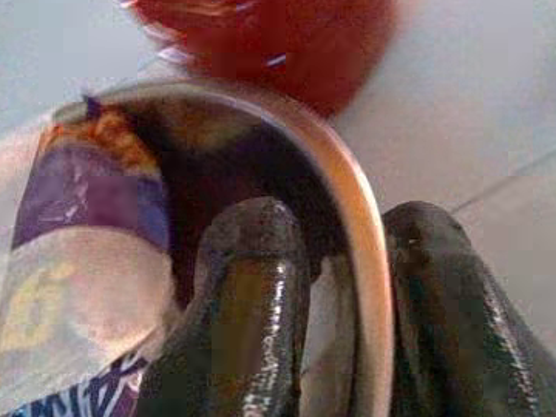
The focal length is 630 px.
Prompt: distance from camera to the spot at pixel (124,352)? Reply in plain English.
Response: Close to 10.8 centimetres.

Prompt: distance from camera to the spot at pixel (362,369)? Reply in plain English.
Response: Close to 7.8 centimetres.

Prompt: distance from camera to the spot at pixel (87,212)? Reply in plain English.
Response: Close to 12.9 centimetres.

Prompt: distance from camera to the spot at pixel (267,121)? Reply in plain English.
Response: Close to 13.3 centimetres.

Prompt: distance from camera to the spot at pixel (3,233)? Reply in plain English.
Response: Close to 13.2 centimetres.

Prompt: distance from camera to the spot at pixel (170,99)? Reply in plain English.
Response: Close to 15.1 centimetres.

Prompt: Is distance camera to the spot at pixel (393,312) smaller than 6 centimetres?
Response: No

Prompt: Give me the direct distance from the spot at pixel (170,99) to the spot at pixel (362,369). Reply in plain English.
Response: roughly 9.3 centimetres

